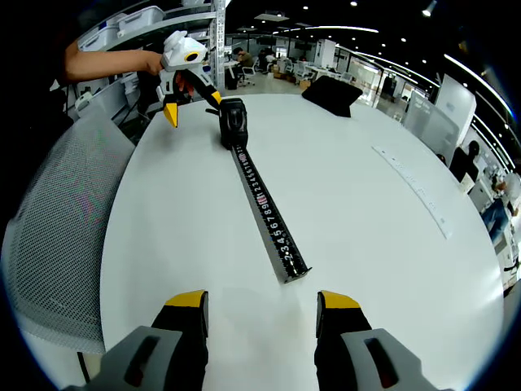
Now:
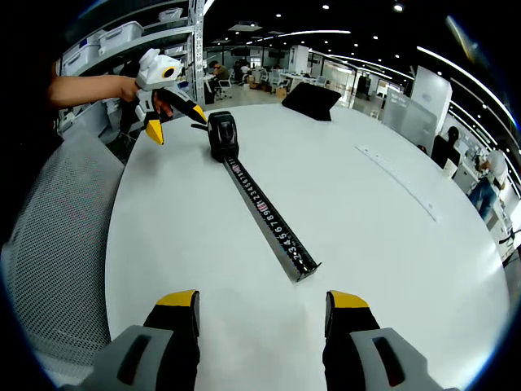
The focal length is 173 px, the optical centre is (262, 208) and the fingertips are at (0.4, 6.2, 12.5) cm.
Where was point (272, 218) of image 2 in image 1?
[269, 213]
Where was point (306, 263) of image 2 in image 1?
[297, 265]
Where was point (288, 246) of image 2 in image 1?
[281, 244]
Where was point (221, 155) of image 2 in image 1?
[229, 142]
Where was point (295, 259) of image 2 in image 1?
[285, 259]
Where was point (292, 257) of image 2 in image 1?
[283, 257]
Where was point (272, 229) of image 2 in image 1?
[267, 224]
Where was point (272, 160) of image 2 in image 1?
[281, 150]
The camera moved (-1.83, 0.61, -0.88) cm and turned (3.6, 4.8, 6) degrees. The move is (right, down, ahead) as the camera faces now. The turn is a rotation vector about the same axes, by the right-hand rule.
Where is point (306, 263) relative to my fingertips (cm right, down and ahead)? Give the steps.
Match in image 1: (297, 265)
Lens distortion: small
Without the rotation = (297, 265) rotated by (-3.6, -4.8, -6) degrees = (289, 273)
Shift in x = 289 - 306 = -17 px
Pixels from centre = 289 - 262 = 27 px
Depth = (focal length * move right - pixels from centre * move ahead) / shift = (173 * (-1.83) - 27 * (-0.88)) / (-17) = (-316.59 - (-23.76)) / (-17) = -292.83 / (-17) = 17.2 cm
Right of the camera ≈ 4.7 cm
Down from the camera ≈ 5.8 cm
From the fingertips = (right, down, depth) - fingertips = (4.7, 5.8, 17.2) - (0.4, 6.2, 12.5) = (4.3, -0.4, 4.7) cm
Would the fingertips close on that exact spot? no
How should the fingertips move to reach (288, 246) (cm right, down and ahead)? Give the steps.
Match in image 1: (281, 244)
Lens distortion: small
Without the rotation = (281, 244) rotated by (-3.6, -4.8, -6) degrees = (271, 254)
Shift in x = 271 - 288 = -17 px
Pixels from centre = 271 - 262 = 9 px
Depth = (focal length * move right - pixels from centre * move ahead) / shift = (173 * (-1.83) - 9 * (-0.88)) / (-17) = (-316.59 - (-7.92)) / (-17) = -308.67 / (-17) = 18.2 cm
Right of the camera = (x - centre x) * depth / focal length = (288 - 262) * 18.2 / 173 = 2.7 cm
Down from the camera = (y - centre y) * depth / focal length = (246 - 208) * 18.2 / 173 = 4.0 cm
From the fingertips = (right, down, depth) - fingertips = (2.7, 4.0, 18.2) - (0.4, 6.2, 12.5) = (2.3, -2.2, 5.7) cm
Would the fingertips close on that exact spot? no
